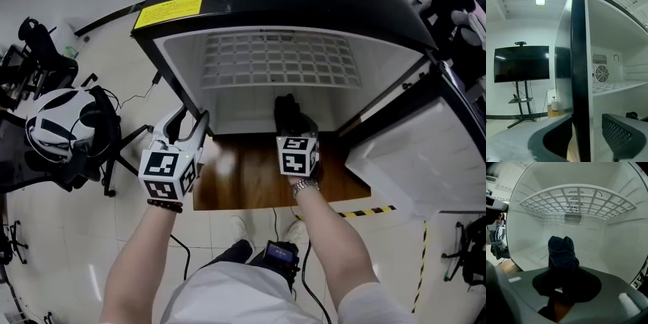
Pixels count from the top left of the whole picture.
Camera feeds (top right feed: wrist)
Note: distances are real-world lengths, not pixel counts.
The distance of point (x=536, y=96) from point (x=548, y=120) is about 1943 mm.
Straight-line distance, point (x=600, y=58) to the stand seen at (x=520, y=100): 1685 mm.
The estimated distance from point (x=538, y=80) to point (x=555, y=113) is 1417 mm.
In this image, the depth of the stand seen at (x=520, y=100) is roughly 1477 mm.
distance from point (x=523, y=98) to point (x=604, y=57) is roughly 1954 mm
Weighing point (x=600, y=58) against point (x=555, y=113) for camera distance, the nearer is point (x=600, y=58).
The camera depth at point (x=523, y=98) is 1757 mm.
